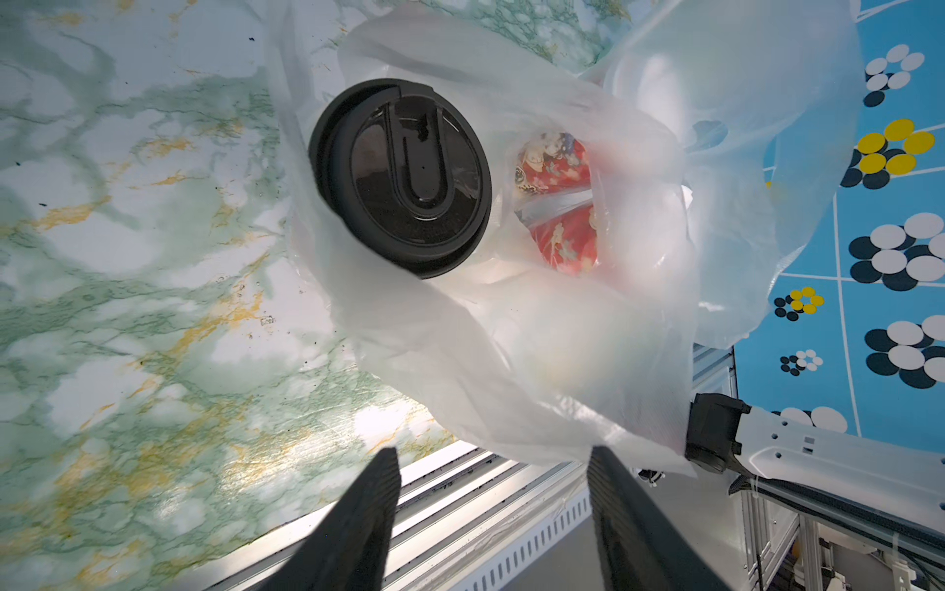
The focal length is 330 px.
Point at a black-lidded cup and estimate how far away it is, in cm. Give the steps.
Pixel: (402, 177)
Opposite edges: (345, 226), (466, 121)
Span in pixels = sqrt((466 - 345)^2 + (226 - 121)^2) = 160 px
Actual span: about 7.9 cm
Depth = focal length * actual span / span in pixels = 330 * 7.9 / 160 = 16.3 cm
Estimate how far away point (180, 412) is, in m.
0.239
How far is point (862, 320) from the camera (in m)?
0.551
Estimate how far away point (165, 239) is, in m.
0.236
